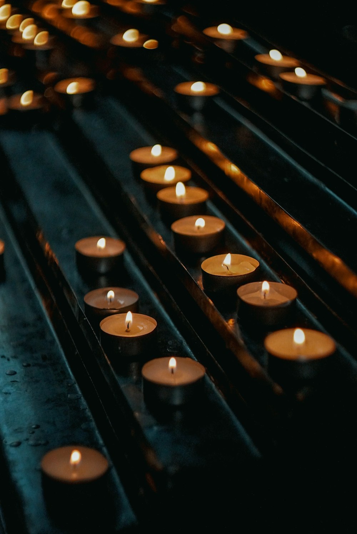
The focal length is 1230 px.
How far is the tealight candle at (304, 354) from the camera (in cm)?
73.6
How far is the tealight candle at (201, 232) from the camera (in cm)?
85.7
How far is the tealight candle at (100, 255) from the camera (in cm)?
86.9
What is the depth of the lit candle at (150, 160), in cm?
96.7
